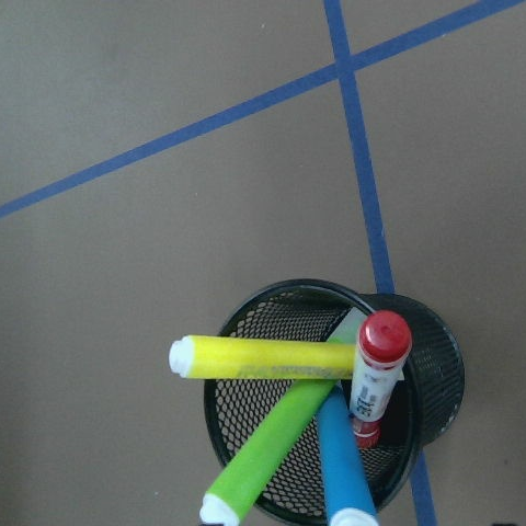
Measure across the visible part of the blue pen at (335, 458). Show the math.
Real span: about 1.3 cm
Opposite edges: (321, 461), (360, 454)
Span in pixels = sqrt((360 - 321)^2 + (461 - 454)^2) = 40 px
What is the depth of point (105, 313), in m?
0.367
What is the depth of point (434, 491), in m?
0.256
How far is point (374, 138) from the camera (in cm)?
28.5
